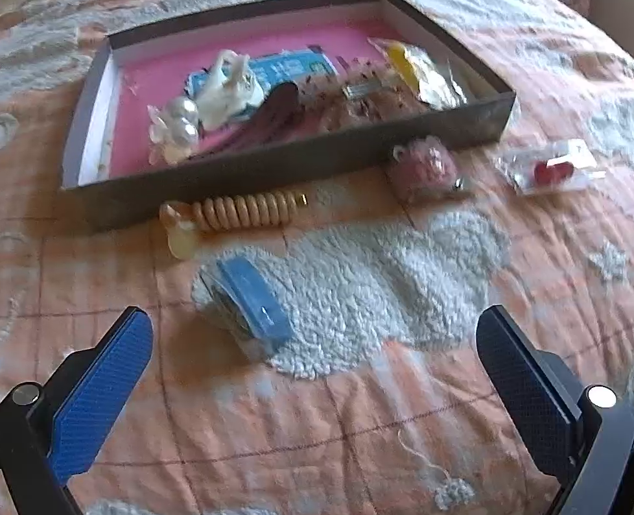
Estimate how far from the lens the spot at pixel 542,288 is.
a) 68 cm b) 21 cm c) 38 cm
b
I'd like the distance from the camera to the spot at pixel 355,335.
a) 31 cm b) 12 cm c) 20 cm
c
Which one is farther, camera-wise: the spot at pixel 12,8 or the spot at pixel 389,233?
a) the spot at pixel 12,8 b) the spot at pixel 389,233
a
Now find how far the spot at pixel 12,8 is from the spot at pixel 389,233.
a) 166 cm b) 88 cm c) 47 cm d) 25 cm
b
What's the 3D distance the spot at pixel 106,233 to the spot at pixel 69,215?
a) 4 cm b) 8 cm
a
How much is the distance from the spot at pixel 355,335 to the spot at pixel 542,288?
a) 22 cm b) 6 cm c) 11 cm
c
